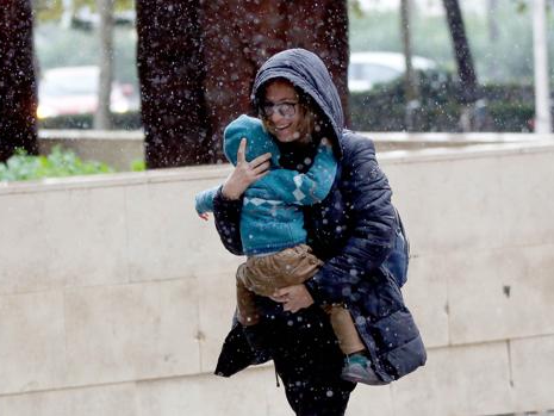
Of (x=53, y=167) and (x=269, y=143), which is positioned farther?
(x=53, y=167)

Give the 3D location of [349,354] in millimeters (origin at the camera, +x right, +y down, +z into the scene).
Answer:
(244, 491, 5243)

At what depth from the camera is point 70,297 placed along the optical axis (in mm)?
7868

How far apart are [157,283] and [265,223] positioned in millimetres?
2766

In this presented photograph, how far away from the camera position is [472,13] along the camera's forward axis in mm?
52126

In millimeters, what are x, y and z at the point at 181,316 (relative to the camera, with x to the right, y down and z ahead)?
(-482, 548, 7918)

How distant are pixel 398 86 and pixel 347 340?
24.9 m

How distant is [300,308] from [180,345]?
277cm

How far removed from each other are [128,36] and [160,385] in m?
47.8

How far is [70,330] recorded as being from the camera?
7880mm

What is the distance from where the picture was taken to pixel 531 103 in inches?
1102

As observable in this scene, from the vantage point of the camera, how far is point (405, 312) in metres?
5.36

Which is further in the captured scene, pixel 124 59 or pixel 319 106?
pixel 124 59

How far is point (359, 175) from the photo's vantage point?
5196 millimetres

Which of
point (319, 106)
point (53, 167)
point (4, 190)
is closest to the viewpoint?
point (319, 106)

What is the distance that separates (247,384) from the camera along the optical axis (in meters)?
8.05

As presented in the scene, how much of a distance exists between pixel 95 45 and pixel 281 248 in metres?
49.1

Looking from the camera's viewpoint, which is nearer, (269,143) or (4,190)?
(269,143)

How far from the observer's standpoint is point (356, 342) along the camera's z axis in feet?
17.2

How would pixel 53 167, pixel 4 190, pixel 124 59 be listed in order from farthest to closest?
pixel 124 59, pixel 53 167, pixel 4 190

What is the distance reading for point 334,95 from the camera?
5.23 meters

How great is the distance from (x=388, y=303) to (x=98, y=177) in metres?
3.23

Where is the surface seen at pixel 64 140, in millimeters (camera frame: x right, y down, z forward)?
(-1988, -637, 14704)
